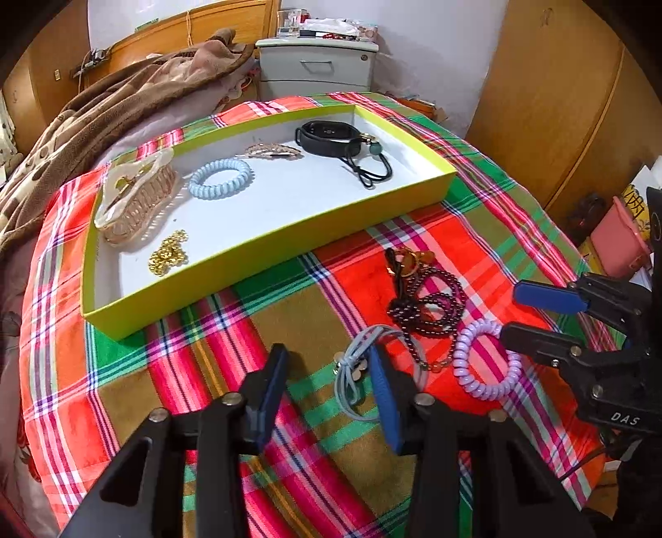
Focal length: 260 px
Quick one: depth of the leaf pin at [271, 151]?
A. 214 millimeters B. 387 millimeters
A.
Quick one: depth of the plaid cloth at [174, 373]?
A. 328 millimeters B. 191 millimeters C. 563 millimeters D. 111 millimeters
D.
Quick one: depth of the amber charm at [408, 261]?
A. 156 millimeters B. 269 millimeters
A.
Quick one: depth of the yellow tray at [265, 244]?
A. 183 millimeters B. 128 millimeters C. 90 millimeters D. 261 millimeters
B.
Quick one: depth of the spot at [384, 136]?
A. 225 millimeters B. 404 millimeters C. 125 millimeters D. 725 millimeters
A.
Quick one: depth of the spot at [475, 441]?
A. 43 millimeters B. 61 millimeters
B.
